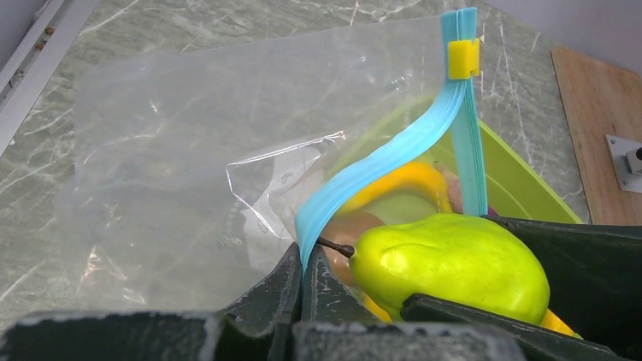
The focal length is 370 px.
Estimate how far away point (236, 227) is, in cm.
37.0
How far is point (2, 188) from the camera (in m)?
0.313
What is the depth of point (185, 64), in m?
0.409
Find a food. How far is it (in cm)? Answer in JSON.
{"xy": [450, 257], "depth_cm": 14.1}
